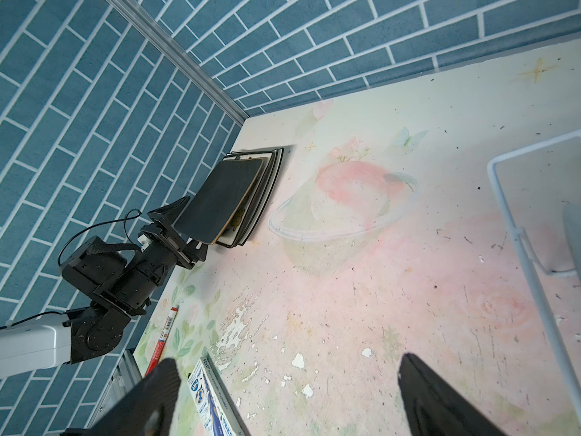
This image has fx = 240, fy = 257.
which is deeper point (231, 79) or the glossy black plate at (221, 196)
point (231, 79)
Guess how far point (472, 237) is from the lens. Measure in cm.
about 27.6cm
which one closer to camera, point (394, 386) or point (450, 158)?
point (394, 386)
From the camera's point of view, how much farther is point (244, 250) than point (269, 339) (cm)?
about 13.0cm
Quick check: how far is the glossy black plate at (221, 196) from point (450, 158) (cm)?
about 42.4cm
